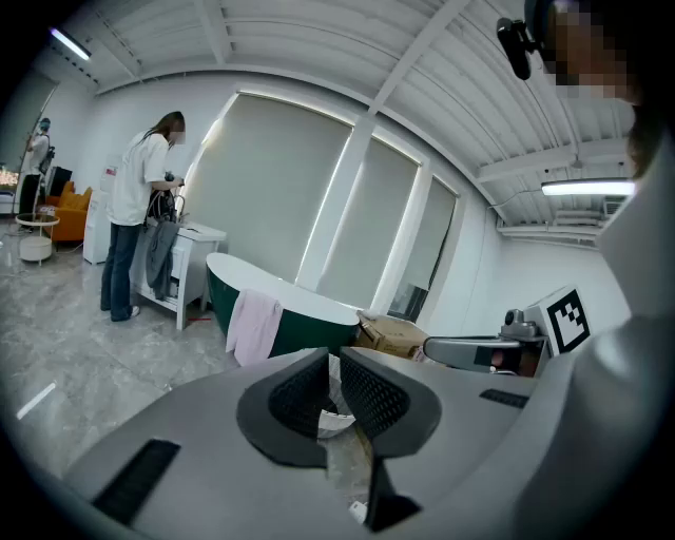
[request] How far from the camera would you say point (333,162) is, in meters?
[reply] 1.573 m
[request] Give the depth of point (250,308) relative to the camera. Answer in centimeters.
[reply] 77.4 cm
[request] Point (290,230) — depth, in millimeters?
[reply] 1605 mm
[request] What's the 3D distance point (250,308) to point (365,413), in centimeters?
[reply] 84.3 cm
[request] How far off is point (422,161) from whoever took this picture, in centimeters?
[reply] 170.1 cm
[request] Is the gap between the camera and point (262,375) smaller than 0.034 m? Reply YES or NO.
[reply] NO
